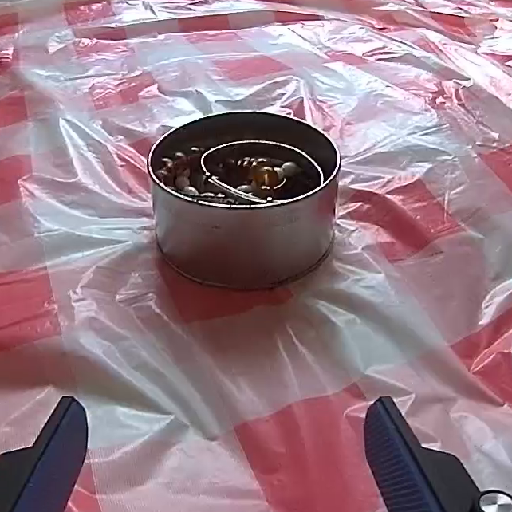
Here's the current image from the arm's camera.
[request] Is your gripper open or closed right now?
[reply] The gripper is open, with its two fingers spread wide apart.
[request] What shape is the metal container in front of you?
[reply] It is round, like a short cylinder with an open top.
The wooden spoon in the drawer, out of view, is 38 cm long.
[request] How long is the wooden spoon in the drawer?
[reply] The wooden spoon is 38 cm long.
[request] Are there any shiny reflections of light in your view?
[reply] Yes, bright light glints off the wrinkled, shiny plastic covering.
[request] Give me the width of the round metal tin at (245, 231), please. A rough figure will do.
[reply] Best guess: 0.09 m.
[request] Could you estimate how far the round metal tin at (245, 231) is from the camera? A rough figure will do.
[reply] Depth: 0.22 m.
